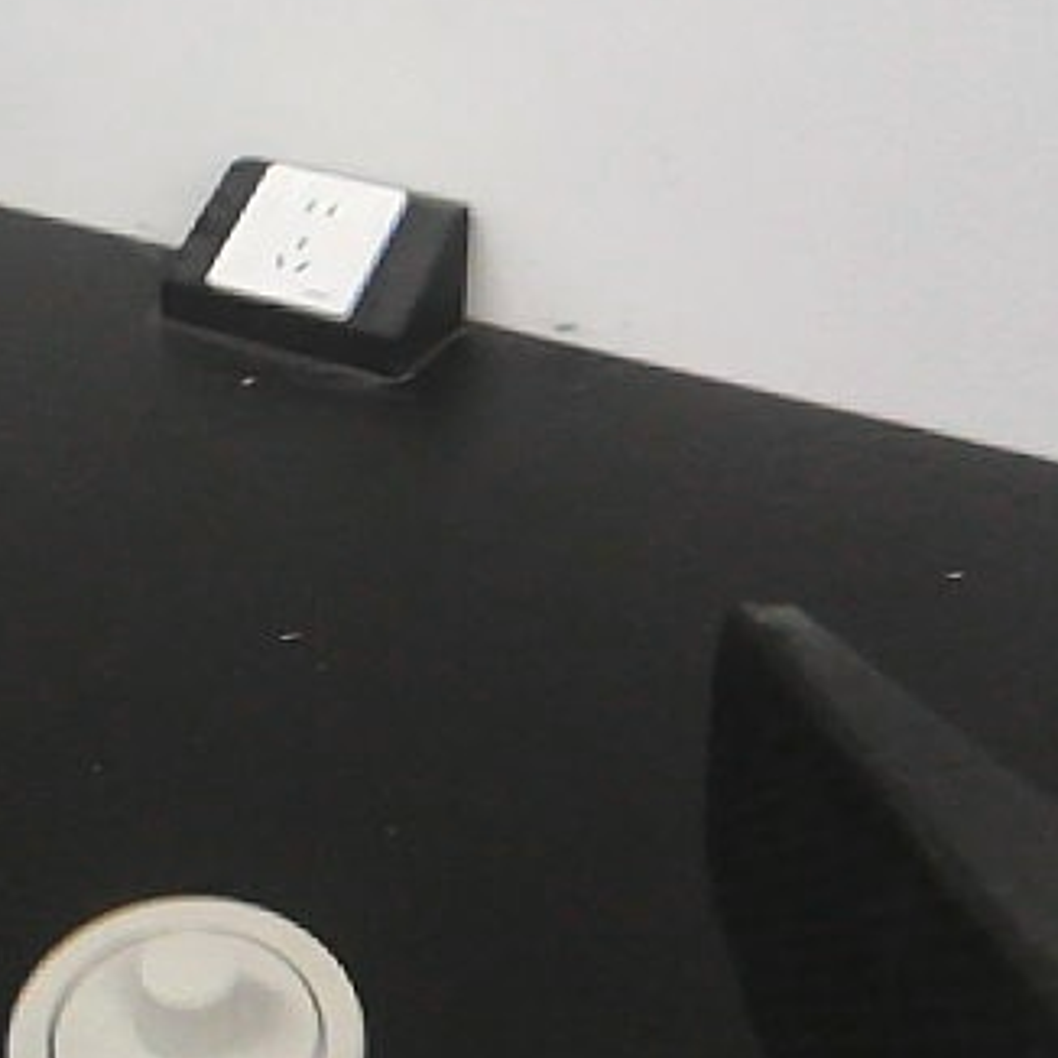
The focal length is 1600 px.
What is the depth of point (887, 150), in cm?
74.7
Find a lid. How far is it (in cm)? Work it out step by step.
Location: (189, 1030)
Opposite edges: (11, 1033), (361, 1033)
Span in pixels = 361 - 11 = 350 px
Real span ~ 7.9 cm
Distance from the camera = focal length * real span / span in pixels = 1600 * 7.9 / 350 = 36.1 cm
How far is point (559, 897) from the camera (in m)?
0.511
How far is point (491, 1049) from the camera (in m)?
0.459
